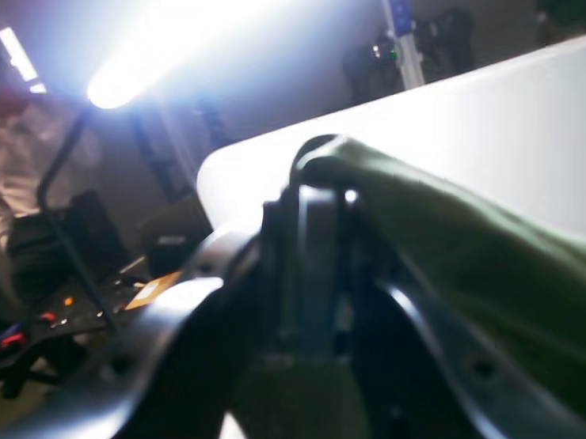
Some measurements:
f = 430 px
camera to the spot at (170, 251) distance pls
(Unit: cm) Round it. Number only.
103

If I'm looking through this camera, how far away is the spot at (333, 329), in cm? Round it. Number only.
10

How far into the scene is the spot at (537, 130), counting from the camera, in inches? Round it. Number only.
18

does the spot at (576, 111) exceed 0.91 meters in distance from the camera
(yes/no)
no

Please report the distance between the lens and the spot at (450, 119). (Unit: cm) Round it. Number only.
46

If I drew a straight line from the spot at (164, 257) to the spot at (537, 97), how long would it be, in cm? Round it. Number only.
84

